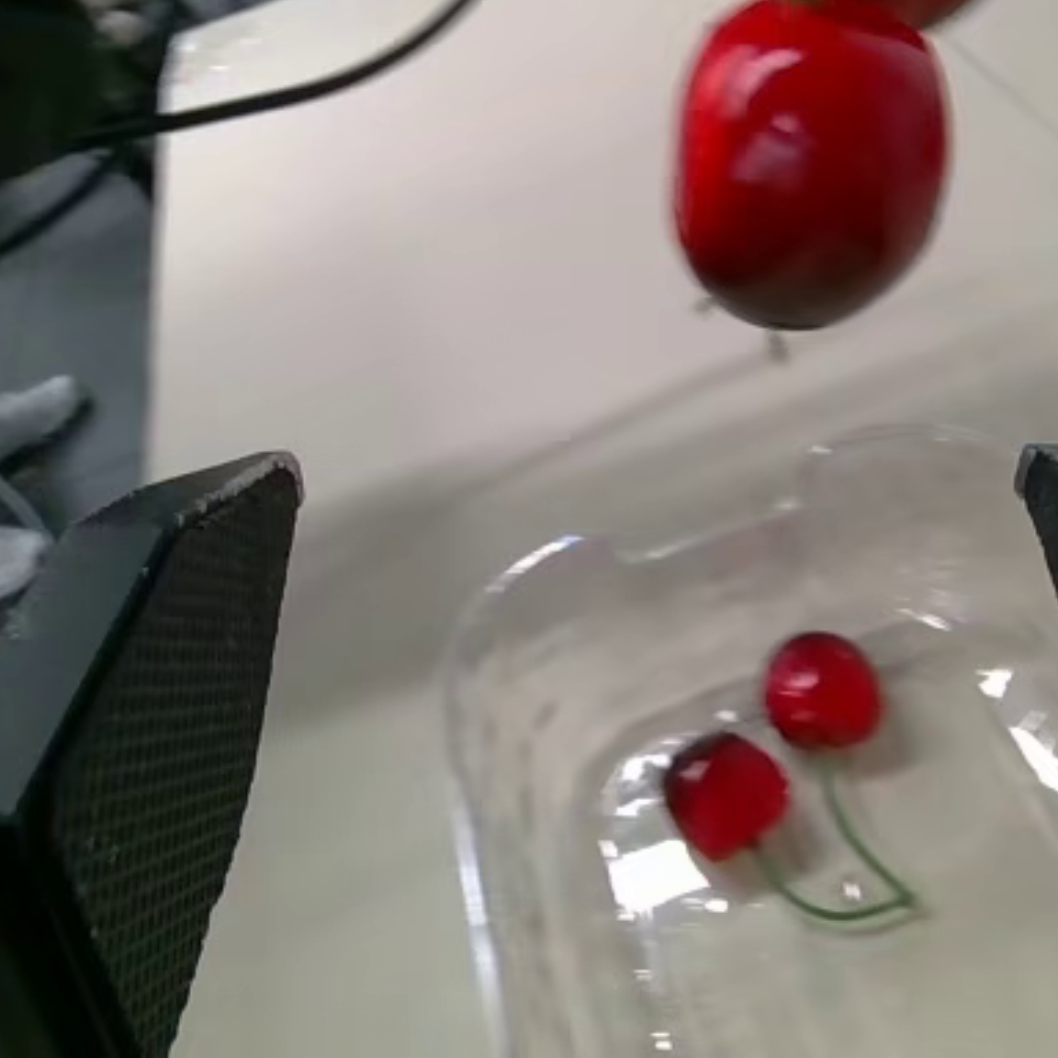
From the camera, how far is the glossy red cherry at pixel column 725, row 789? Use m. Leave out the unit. 0.262
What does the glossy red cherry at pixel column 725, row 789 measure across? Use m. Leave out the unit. 0.027
